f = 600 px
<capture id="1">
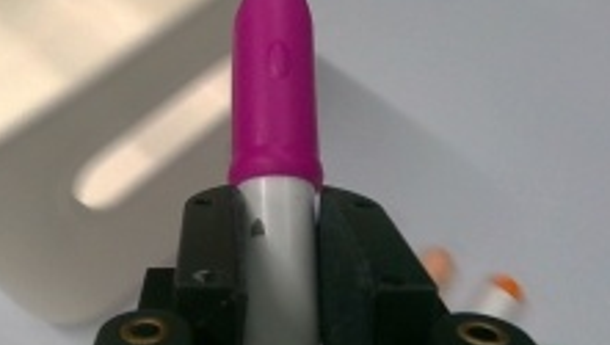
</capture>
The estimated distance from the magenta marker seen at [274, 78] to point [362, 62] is 0.27 m.
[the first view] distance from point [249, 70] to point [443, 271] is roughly 0.19 m
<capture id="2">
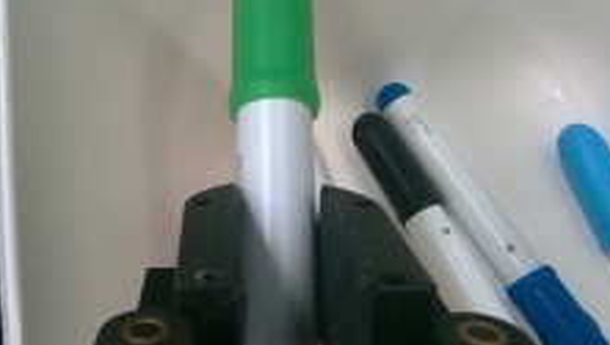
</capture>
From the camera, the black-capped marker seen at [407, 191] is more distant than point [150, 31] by 0.04 m.
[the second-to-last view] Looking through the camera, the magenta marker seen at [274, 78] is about 0.12 m away.
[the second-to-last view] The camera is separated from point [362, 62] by 0.38 m.
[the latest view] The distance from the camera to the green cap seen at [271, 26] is 0.12 m.
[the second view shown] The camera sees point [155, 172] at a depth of 0.18 m.
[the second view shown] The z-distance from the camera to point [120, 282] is 0.13 m.
